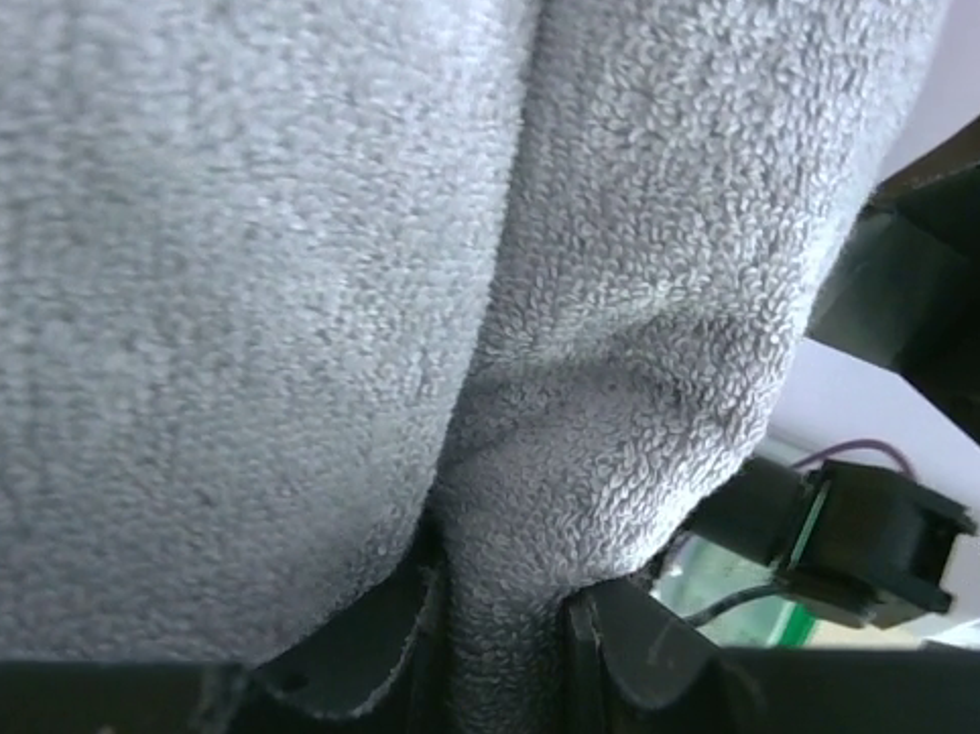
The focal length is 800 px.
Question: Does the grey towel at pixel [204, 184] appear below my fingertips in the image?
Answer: No.

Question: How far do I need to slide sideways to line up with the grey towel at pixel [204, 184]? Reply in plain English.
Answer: 2.7 cm to the left.

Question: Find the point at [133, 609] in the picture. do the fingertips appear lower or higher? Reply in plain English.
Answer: In the picture, the fingertips appear higher than the point at [133, 609].

